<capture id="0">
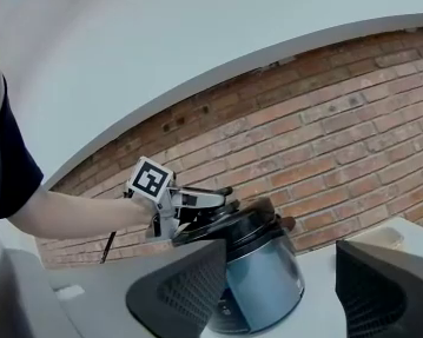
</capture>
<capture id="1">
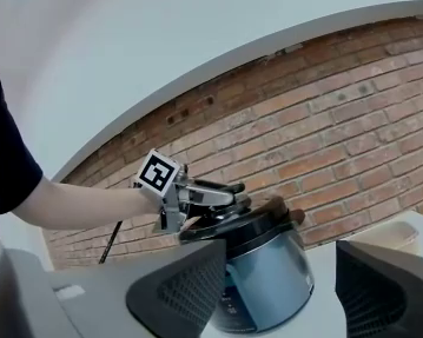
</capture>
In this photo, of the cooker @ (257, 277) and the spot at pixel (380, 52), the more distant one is the spot at pixel (380, 52).
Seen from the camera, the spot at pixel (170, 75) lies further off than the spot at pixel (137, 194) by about 21 centimeters.
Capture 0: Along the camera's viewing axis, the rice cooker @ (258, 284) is 28 centimeters out.
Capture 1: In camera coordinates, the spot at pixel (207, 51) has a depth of 51 centimeters.
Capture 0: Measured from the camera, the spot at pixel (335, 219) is 48 centimeters away.
